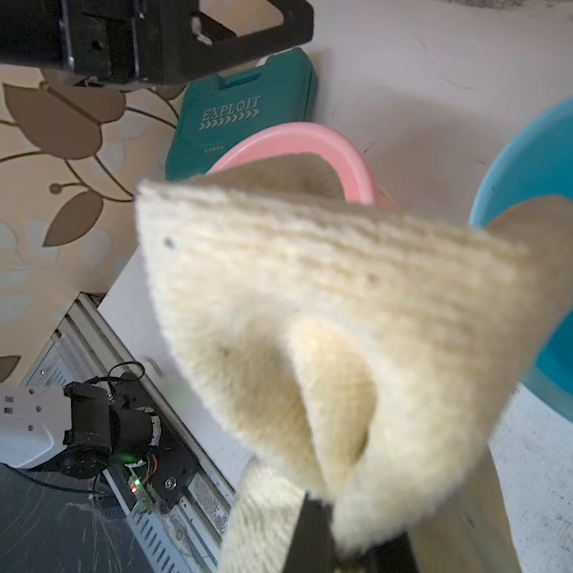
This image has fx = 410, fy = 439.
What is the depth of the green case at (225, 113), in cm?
66.1
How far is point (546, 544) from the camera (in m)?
0.348
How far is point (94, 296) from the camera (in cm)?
74.3
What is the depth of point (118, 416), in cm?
51.2
